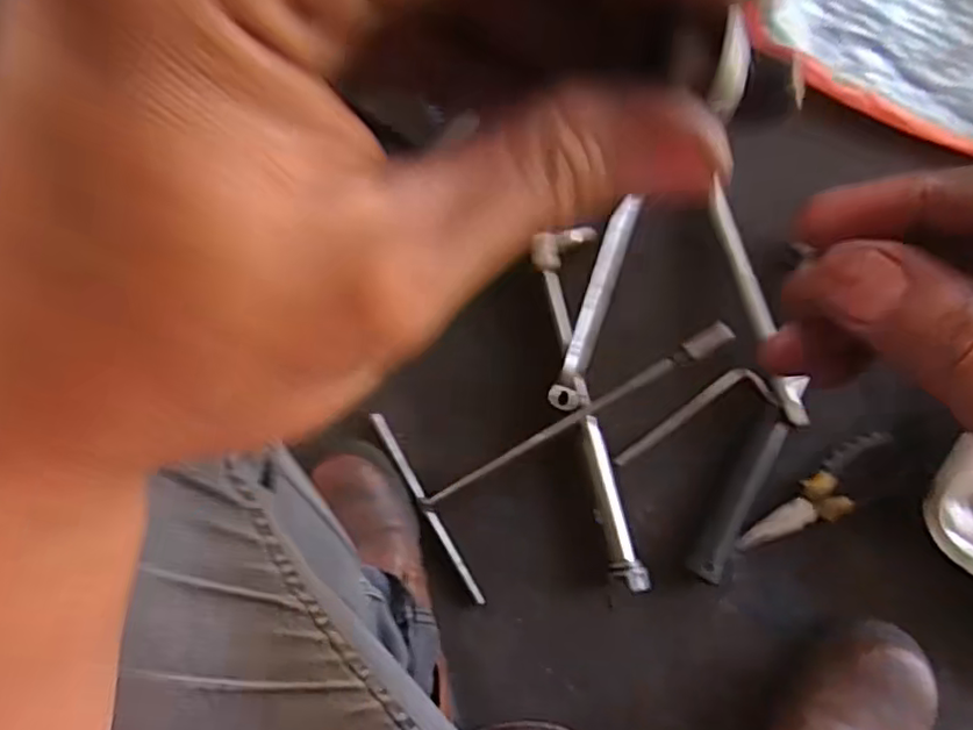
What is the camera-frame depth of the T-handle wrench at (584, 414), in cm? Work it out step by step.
Edges: (372, 430), (734, 335)
True span across the line of sight ≈ 32.9 cm
Span in the image = √((734 - 372)² + (430 - 335)²) = 374 px
Focal length ≈ 700 px
Depth = focal length · true span / span in the image = 700 · 32.9 / 374 = 61.6 cm
